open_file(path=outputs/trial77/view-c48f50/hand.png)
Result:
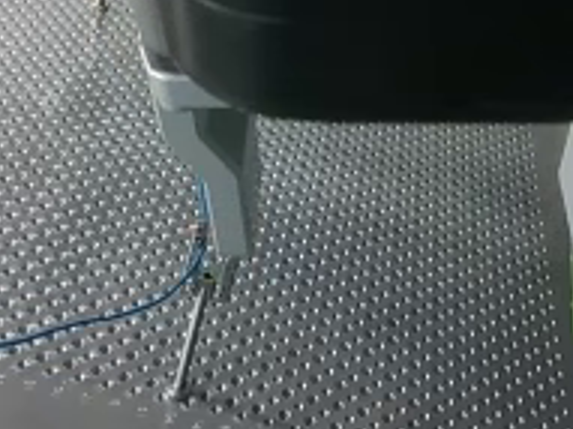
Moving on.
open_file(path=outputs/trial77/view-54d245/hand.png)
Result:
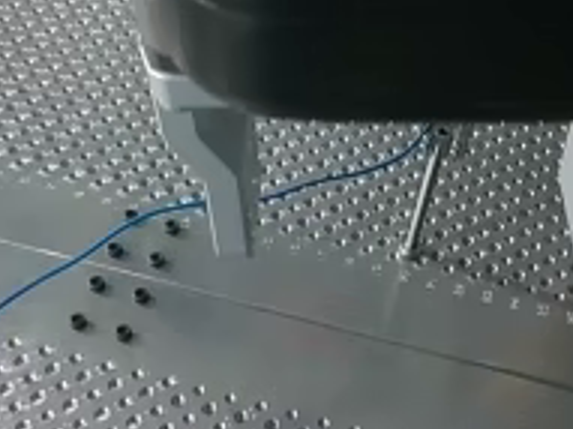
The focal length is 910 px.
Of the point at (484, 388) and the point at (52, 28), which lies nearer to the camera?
the point at (484, 388)
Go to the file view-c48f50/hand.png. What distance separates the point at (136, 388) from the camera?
67.2 centimeters
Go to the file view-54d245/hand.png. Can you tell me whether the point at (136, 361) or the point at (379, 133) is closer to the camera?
the point at (136, 361)
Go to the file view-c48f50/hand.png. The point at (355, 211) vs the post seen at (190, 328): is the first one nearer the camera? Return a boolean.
false
